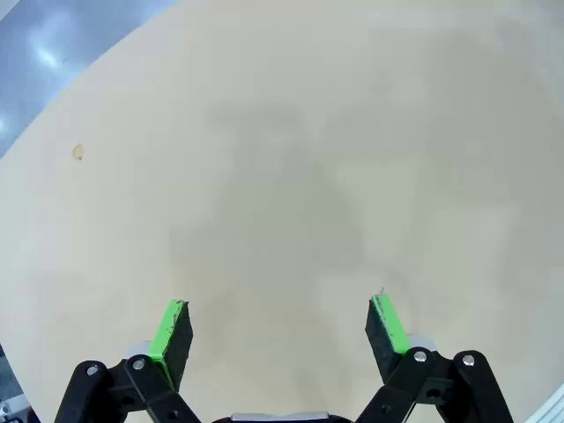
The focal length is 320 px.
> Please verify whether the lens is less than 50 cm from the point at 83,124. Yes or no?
yes
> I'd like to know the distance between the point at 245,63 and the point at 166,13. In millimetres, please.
roughly 135 mm
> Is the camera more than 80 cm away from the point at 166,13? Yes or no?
no
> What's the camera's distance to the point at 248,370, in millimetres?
roughly 248 mm
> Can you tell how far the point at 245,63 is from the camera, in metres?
roughly 0.282 m
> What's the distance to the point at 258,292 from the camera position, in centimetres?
roughly 25.5 cm
